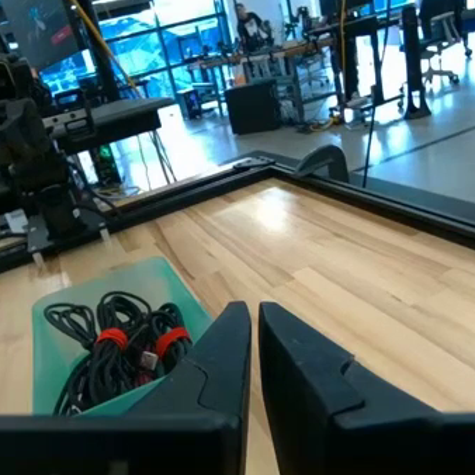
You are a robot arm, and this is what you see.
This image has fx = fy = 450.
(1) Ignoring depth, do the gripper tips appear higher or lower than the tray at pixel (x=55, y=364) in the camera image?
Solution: higher
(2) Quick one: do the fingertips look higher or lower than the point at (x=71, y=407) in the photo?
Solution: higher
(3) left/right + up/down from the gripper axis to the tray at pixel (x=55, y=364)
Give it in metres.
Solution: left 0.132 m, then down 0.154 m
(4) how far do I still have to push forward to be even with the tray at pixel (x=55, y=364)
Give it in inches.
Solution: 7.6 in
